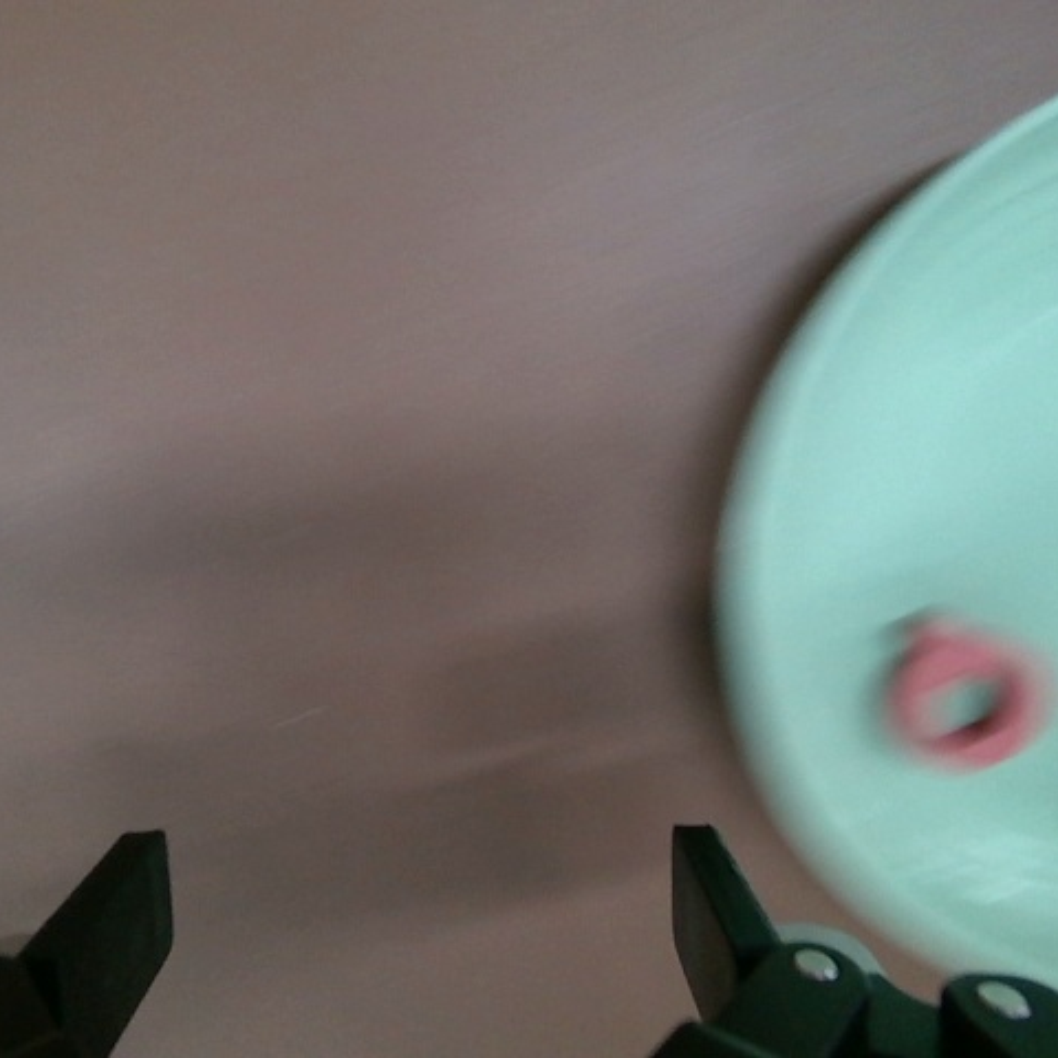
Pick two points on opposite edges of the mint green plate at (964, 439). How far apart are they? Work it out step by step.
Real span ≈ 17.2 cm
Edges: (947, 173), (947, 964)
Span in pixels = 964 - 173 = 791 px
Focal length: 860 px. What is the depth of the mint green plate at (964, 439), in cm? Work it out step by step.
Depth = focal length * real span / span in pixels = 860 * 17.2 / 791 = 18.7 cm
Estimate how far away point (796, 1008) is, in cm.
9.6
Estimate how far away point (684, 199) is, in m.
0.184
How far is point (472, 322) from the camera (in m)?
0.191
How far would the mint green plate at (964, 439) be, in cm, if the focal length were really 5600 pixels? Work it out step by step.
Depth = focal length * real span / span in pixels = 5600 * 17.2 / 791 = 121.8 cm
